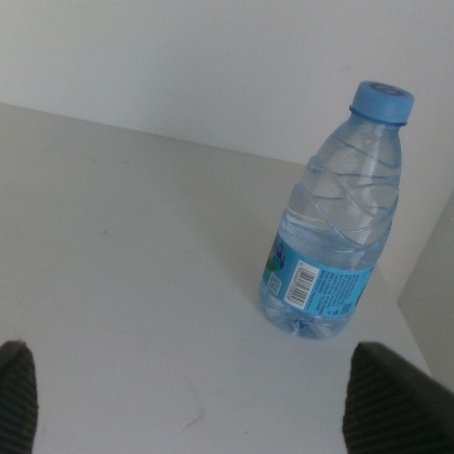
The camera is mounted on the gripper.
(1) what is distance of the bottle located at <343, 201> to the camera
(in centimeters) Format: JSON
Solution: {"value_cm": 34.3}
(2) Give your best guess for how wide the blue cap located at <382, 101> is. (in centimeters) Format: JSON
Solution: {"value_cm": 3.1}
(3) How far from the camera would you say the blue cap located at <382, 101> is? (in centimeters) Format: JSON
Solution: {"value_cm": 31.6}
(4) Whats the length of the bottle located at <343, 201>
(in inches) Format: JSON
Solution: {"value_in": 6.7}
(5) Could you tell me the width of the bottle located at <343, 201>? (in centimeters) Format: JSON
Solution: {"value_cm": 6.3}
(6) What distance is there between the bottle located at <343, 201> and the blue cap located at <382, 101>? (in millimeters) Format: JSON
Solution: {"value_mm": 62}
